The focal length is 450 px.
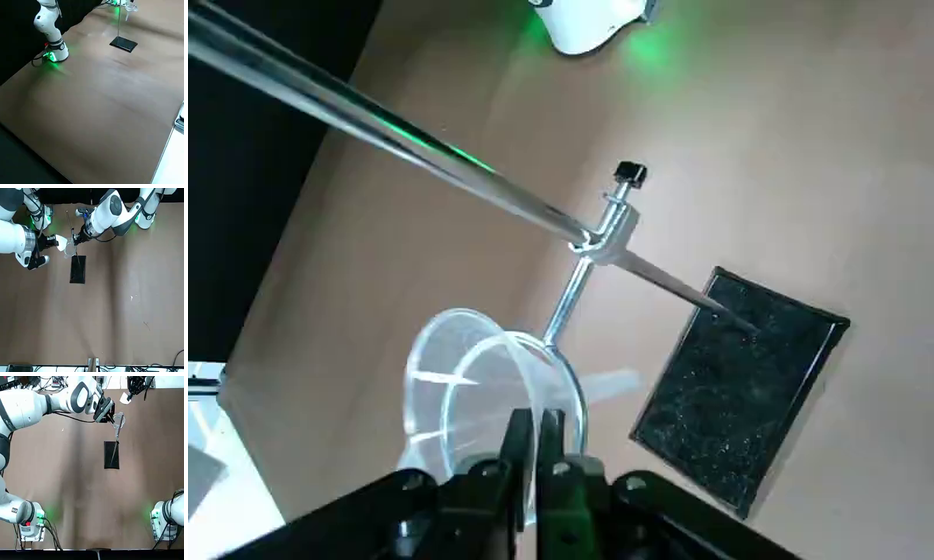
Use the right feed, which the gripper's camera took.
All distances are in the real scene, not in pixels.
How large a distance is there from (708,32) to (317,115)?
22.92 inches

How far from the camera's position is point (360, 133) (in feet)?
0.339

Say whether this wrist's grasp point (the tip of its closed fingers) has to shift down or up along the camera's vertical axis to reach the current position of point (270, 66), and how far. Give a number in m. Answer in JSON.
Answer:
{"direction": "up", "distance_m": 0.093}

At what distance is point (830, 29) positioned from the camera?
47.2 centimetres

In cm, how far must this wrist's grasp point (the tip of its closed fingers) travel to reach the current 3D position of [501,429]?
6.1

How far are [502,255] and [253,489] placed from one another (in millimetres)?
770

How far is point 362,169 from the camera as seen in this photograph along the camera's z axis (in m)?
0.942

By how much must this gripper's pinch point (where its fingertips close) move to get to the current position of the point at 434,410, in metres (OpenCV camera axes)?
(-0.052, 0.008, 0.055)

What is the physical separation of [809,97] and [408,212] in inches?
25.35

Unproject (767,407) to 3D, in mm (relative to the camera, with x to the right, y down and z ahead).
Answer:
(193, 114, 423)

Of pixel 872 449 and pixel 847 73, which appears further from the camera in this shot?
pixel 847 73

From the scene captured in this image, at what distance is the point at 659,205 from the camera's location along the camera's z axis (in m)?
0.542

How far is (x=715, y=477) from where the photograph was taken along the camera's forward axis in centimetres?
43.7

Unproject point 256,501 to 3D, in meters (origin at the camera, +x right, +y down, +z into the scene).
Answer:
(-0.622, 0.437, 0.909)

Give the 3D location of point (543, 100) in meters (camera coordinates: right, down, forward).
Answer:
(-0.031, -0.282, 0.687)

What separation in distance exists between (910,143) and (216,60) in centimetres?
51.2

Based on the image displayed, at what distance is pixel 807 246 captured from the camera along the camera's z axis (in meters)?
0.442

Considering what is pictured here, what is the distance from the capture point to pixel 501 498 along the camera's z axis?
10.1cm

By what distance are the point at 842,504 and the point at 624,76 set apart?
547mm

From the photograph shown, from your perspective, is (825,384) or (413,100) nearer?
(825,384)

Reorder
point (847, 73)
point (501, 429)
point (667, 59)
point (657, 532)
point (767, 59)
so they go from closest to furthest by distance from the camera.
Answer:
point (657, 532) → point (501, 429) → point (847, 73) → point (767, 59) → point (667, 59)

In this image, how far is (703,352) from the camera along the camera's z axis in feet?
1.532

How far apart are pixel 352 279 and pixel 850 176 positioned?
0.828m

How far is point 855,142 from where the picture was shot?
437 mm

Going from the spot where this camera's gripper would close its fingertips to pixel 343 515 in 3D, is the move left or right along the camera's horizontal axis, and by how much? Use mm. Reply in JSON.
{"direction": "left", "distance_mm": 37}

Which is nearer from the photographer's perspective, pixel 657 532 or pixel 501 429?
pixel 657 532

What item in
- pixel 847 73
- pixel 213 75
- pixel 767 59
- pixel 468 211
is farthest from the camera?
pixel 213 75
